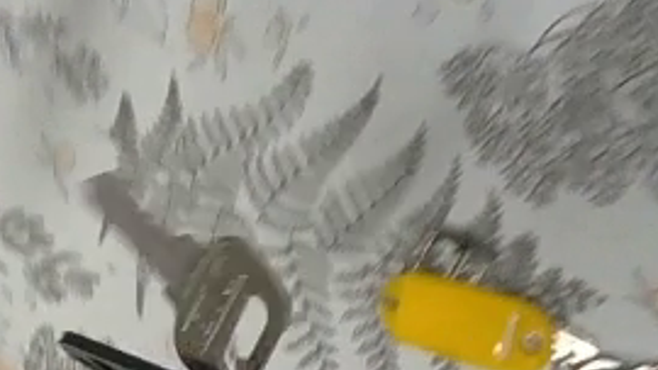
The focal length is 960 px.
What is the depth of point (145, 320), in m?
0.315
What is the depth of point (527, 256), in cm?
25.2
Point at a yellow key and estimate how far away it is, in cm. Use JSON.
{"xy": [464, 322], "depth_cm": 25.8}
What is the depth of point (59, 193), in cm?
32.3
